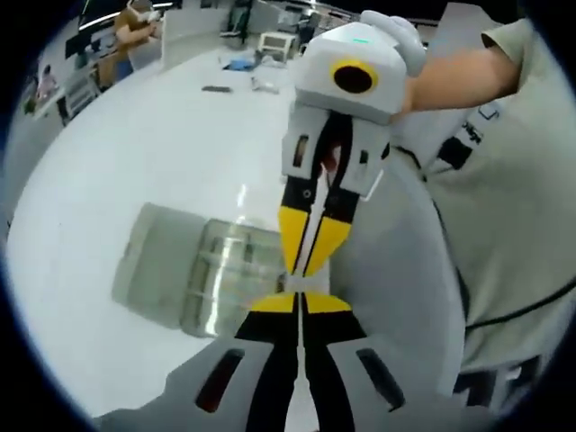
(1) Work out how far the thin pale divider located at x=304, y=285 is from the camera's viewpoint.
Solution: Looks like 28.0 centimeters.
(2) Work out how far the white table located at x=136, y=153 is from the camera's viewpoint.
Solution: Looks like 32.7 centimeters.
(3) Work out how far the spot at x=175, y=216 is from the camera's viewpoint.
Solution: Looks like 25.0 centimeters.
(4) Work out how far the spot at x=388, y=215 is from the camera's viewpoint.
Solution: Looks like 28.7 centimeters.
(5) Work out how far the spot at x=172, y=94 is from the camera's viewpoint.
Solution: Looks like 49.8 centimeters.
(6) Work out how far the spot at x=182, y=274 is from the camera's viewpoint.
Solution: Looks like 22.1 centimeters.
